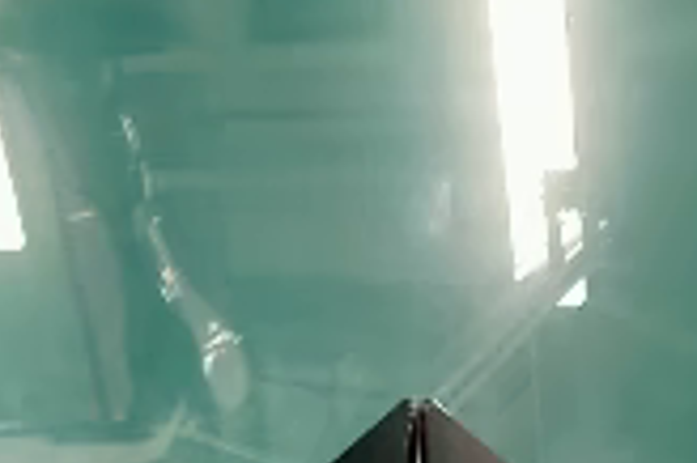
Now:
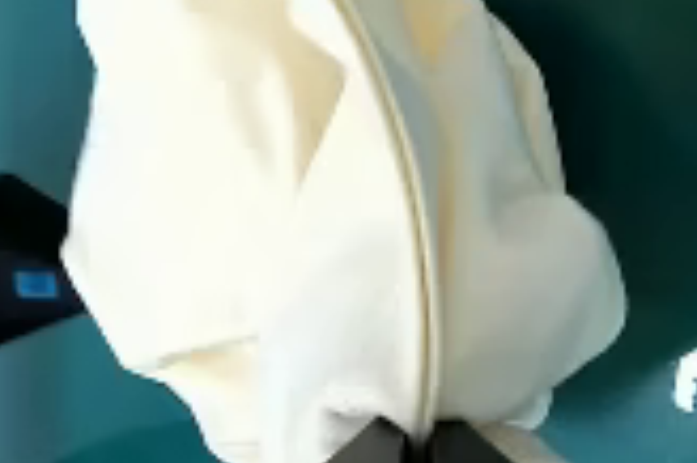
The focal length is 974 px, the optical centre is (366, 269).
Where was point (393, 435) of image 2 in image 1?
on the gripper
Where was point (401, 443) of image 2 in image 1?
on the gripper
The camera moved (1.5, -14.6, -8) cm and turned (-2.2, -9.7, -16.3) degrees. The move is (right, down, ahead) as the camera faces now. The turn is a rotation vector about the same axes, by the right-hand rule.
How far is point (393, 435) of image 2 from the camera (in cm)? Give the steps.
In image 1: it moves with the camera, so can't triangulate
Estimated depth: about 14.8 cm
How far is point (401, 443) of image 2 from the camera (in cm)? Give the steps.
In image 1: it moves with the camera, so can't triangulate
Estimated depth: about 14.4 cm
